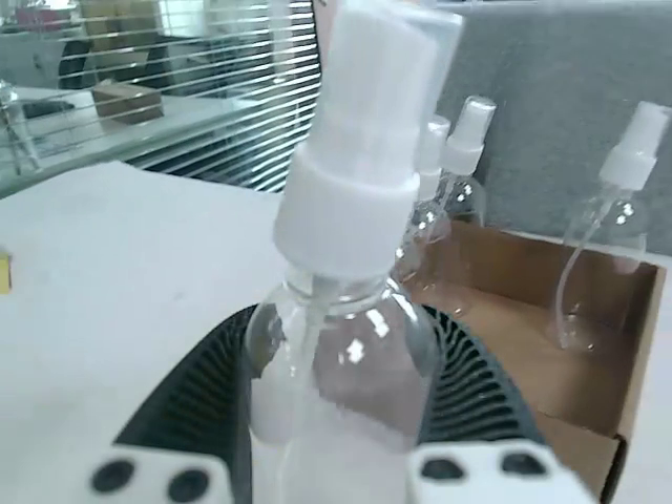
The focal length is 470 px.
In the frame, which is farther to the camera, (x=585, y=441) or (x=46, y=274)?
(x=46, y=274)

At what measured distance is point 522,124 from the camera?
16.15 inches

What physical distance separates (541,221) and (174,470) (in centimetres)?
41.9

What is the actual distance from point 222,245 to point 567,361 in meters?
0.327

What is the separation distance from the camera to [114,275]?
0.421 meters

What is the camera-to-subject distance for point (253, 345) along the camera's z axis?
0.107m

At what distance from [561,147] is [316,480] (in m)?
0.380

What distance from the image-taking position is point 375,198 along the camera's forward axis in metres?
0.080

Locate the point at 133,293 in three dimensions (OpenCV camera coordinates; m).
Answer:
(-0.179, 0.035, 0.401)

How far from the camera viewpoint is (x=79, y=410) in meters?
0.294

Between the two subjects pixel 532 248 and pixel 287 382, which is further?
pixel 532 248

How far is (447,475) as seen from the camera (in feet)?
0.240

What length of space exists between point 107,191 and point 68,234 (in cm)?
12.0

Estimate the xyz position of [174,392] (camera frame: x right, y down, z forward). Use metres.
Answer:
(-0.033, 0.027, 0.091)

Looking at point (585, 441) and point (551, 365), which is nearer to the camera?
point (585, 441)

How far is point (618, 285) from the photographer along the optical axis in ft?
1.014

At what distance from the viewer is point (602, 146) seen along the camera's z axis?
1.280ft
